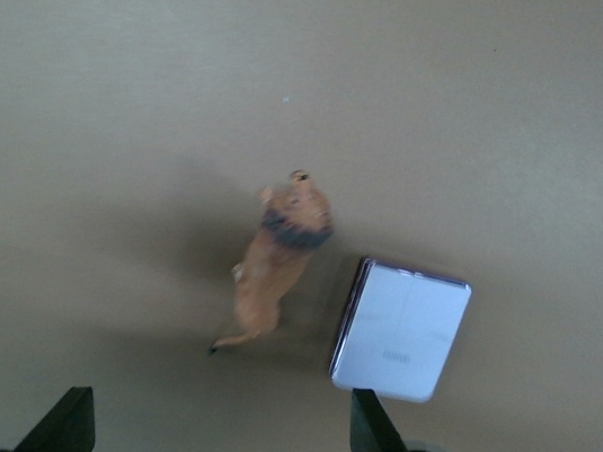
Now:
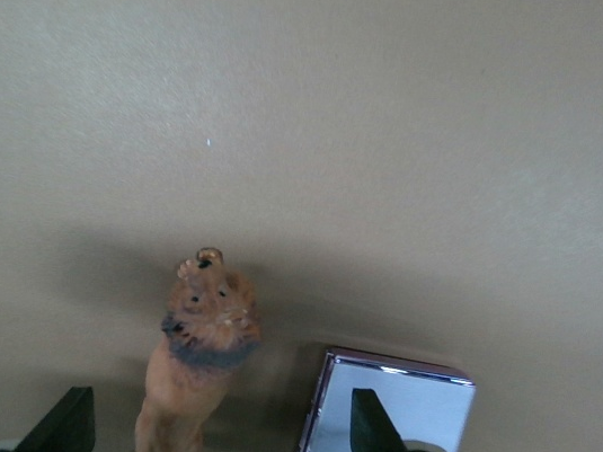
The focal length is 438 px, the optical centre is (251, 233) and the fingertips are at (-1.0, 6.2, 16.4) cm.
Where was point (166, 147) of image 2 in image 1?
[253, 102]
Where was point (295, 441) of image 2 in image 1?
[337, 326]
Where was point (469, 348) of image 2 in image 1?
[468, 264]
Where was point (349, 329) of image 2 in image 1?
[380, 246]
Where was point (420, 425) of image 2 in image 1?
[429, 317]
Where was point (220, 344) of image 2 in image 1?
[313, 228]
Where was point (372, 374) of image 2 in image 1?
[397, 277]
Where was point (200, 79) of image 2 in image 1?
[281, 51]
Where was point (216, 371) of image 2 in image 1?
[305, 251]
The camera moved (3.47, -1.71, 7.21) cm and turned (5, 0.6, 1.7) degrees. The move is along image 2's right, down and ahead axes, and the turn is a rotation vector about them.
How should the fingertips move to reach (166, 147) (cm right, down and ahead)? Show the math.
In image 1: (253, 102)
Lens distortion: small
With the camera's turn undone = (253, 102) rotated by (-5, -0.6, -1.7) degrees = (245, 143)
Parallax in x = 245 − 166 = 79 px
Pixels from centre = 245 − 251 = -6 px
Depth = (focal length × move right − pixels from centre × move ahead) / parallax = (438 × 3.47 − (-6) × 7.21) / 79 = (1519.86 − (-43.26)) / 79 = 1563.12 / 79 = 19.8 cm
Right of the camera = (x − centre x) × depth / focal length = (166 − 251) × 19.8 / 438 = -3.8 cm
Down from the camera = (y − centre y) × depth / focal length = (147 − 233) × 19.8 / 438 = -3.9 cm
From the fingertips = (right, down, depth) − fingertips = (-3.8, -3.9, 19.8) − (-1.0, 6.2, 16.4) = (-2.8, -10.1, 3.4) cm
Is that point where the fingertips would close? no
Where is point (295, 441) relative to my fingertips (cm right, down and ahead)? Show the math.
In image 1: (337, 326)
Lens distortion: small
With the camera's turn undone = (337, 326) rotated by (-5, -0.6, -1.7) degrees = (337, 364)
Parallax in y = 364 − 441 = -77 px
Pixels from centre = 364 − 233 = 131 px
Depth = (focal length × move down − pixels from centre × move ahead) / parallax = (438 × (-1.71) − 131 × 7.21) / (-77) = (-748.98 − 944.51) / (-77) = -1693.49 / (-77) = 22.0 cm
Right of the camera = (x − centre x) × depth / focal length = (295 − 251) × 22.0 / 438 = 2.2 cm
Down from the camera = (y − centre y) × depth / focal length = (441 − 233) × 22.0 / 438 = 10.4 cm
From the fingertips = (right, down, depth) − fingertips = (2.2, 10.4, 22.0) − (-1.0, 6.2, 16.4) = (3.2, 4.2, 5.6) cm
Is that point where the fingertips would close? no
